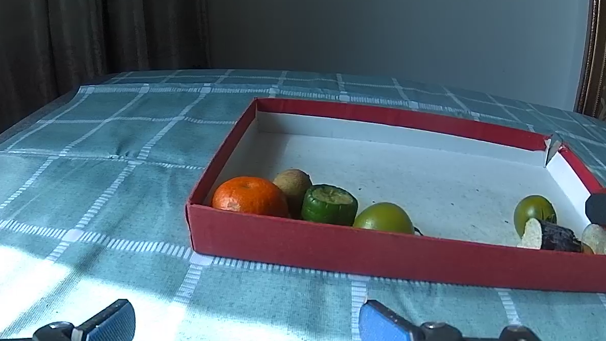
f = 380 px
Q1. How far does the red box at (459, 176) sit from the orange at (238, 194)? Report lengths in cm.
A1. That's roughly 20.1 centimetres.

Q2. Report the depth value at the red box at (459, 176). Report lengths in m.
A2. The red box at (459, 176) sits about 0.286 metres away.

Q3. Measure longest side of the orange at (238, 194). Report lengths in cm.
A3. Best guess, 4.0 centimetres.

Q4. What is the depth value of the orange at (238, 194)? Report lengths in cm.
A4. Estimated at 20.7 centimetres.

